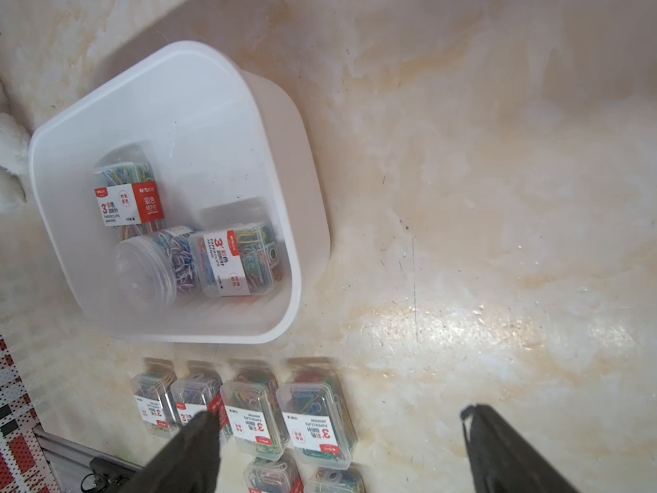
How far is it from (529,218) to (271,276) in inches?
6.94

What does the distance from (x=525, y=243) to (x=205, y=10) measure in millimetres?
263

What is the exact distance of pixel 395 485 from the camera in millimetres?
276

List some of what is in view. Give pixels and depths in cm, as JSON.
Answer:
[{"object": "white storage box", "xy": [181, 111], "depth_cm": 26.5}, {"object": "round tub", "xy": [151, 269], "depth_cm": 25.9}]

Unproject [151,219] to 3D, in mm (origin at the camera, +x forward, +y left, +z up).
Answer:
(305, 160, 22)

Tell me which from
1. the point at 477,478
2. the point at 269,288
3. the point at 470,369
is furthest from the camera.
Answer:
the point at 269,288

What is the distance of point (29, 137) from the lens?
382 mm

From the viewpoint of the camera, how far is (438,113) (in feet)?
0.62

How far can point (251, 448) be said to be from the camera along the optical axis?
32.1cm

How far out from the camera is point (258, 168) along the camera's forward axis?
253 mm

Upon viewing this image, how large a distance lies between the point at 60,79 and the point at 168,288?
9.84 inches

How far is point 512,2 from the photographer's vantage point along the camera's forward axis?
16.2cm

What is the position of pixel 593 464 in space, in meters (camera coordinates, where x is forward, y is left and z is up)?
(0.199, -0.166, -0.127)

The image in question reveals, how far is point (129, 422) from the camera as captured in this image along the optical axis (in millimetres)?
465

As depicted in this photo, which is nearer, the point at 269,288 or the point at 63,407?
the point at 269,288

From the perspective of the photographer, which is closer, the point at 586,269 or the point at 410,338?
the point at 586,269

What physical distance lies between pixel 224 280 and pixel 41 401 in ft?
1.96

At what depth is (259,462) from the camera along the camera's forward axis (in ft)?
1.10
